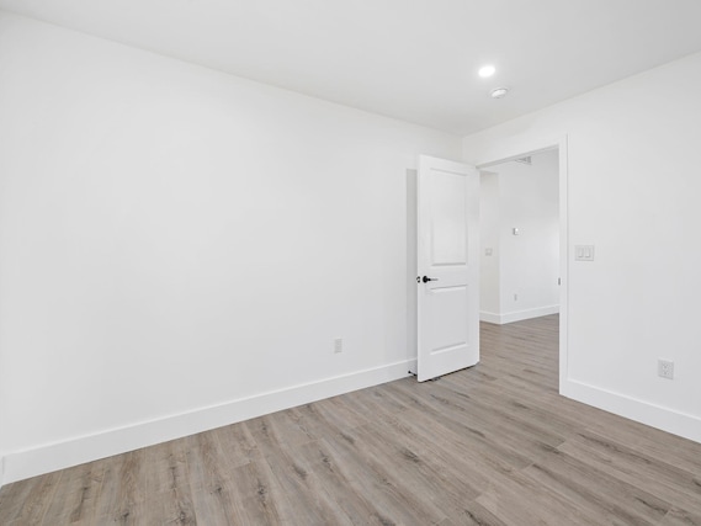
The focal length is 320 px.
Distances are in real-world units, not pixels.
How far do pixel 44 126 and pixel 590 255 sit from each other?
3875mm

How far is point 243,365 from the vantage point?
2.33 m

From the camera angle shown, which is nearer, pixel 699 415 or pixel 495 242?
pixel 699 415

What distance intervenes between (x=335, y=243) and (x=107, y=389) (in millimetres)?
1884

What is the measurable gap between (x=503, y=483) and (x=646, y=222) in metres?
2.10

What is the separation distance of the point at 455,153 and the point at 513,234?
2.72 meters

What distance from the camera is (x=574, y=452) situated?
200cm

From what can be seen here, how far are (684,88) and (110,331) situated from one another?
4075 mm

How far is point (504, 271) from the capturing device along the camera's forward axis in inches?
215

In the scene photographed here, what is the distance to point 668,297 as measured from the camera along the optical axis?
7.60 feet

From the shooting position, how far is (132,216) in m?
1.96

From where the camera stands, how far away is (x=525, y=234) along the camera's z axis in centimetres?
588

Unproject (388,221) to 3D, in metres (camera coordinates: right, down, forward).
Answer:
(0.36, -0.40, 3.09)

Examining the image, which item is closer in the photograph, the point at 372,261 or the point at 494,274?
the point at 372,261

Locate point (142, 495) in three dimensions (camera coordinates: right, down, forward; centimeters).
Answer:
(-106, 118, 157)

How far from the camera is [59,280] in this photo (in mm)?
1766

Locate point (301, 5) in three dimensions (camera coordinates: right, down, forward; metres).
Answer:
(-0.27, -1.38, 1.69)

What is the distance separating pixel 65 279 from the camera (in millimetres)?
1782

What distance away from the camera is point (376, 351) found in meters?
3.01

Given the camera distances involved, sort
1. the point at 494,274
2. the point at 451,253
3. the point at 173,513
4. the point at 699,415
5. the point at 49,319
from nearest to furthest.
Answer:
1. the point at 173,513
2. the point at 49,319
3. the point at 699,415
4. the point at 451,253
5. the point at 494,274

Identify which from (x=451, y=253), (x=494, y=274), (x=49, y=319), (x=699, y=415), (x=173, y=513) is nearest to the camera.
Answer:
(x=173, y=513)

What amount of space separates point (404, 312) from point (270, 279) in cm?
143

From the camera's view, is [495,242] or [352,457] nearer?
[352,457]
